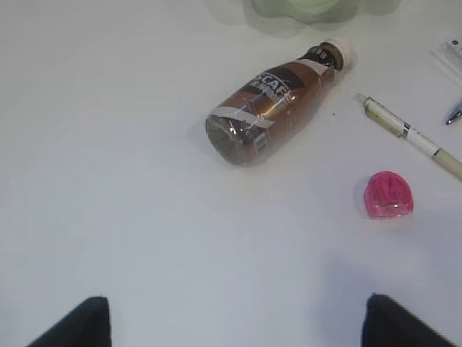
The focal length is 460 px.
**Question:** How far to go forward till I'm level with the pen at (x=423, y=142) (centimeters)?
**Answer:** 32.1 cm

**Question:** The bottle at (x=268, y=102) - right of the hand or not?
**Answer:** Yes

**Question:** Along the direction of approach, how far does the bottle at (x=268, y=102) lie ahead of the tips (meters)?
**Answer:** 0.308 m

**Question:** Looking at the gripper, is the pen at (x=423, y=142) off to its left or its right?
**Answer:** Right

